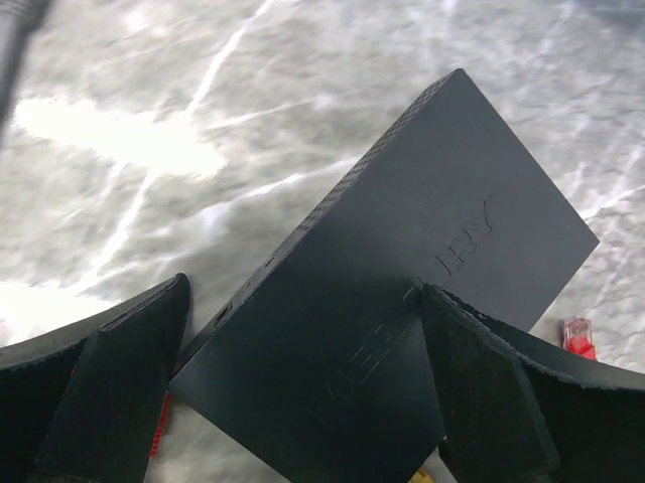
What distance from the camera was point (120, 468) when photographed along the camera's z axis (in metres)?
0.098

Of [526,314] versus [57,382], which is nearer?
[57,382]

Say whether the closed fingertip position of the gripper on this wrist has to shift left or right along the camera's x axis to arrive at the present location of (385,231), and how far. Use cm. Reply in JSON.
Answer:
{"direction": "right", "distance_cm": 2.9}

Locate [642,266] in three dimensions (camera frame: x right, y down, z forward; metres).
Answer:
(0.173, 0.012, 0.210)

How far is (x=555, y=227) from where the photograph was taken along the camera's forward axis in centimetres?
16.1

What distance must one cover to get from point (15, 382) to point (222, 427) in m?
0.080

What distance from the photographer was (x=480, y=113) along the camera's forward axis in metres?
0.150

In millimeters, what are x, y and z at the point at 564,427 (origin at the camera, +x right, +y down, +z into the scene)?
(38, 29, 61)

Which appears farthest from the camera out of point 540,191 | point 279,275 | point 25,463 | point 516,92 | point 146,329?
point 516,92

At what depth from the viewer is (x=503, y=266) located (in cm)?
15.6

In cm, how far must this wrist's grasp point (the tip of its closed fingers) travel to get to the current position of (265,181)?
4.7

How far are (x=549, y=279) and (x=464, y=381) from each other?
0.085 meters

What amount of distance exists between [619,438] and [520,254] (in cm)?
11.3

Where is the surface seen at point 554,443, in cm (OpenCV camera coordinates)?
(3.8, 3.3, 6.4)

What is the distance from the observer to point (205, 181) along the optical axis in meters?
0.154

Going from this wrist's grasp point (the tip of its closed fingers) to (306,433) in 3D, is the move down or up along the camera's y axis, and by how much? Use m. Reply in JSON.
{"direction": "down", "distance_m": 0.050}

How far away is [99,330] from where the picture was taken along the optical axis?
93 millimetres

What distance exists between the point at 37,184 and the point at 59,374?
9.5cm

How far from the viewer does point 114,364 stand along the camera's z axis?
0.094 metres

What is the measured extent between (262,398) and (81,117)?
0.120m

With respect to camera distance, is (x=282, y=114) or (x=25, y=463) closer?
(x=25, y=463)

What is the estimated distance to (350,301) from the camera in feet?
0.463

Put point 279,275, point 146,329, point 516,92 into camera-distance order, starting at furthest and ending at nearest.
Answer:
point 516,92 → point 279,275 → point 146,329

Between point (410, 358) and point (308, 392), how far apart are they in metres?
0.040

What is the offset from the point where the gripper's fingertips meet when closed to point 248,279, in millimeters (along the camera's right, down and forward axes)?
(-24, -3, 11)

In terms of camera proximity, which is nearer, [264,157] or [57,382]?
[57,382]

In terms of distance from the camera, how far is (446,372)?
117 millimetres
